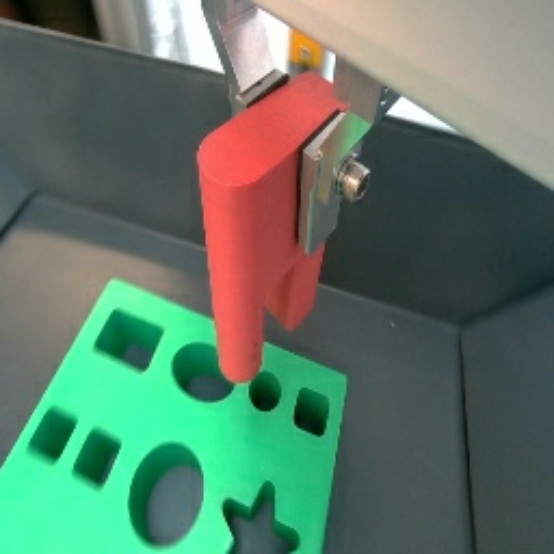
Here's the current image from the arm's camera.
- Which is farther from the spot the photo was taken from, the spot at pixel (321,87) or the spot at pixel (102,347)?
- The spot at pixel (102,347) is the more distant one.
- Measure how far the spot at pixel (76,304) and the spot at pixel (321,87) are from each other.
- Around 34 cm, point to point.
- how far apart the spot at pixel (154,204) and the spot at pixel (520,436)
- Somewhere around 40 cm.
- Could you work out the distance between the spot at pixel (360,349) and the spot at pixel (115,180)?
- 31 cm
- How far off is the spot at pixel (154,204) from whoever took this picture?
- Roughly 40 cm from the viewpoint.
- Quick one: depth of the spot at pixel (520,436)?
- It's 28 cm away.
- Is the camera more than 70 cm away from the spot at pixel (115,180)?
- no
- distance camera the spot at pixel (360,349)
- Depth: 36 cm.
